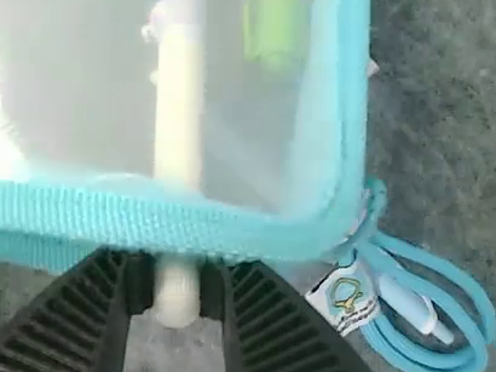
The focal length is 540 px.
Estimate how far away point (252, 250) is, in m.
0.123
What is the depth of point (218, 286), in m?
0.121
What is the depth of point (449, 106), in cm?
21.6
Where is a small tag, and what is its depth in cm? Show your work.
Location: (344, 298)
Endpoints: (329, 275), (368, 321)
Size in pixels = sqrt((368 - 329)^2 + (321 - 275)^2) = 60 px
Real size ≈ 2.4 cm
Depth = focal length * real size / size in pixels = 540 * 2.4 / 60 = 21.6 cm
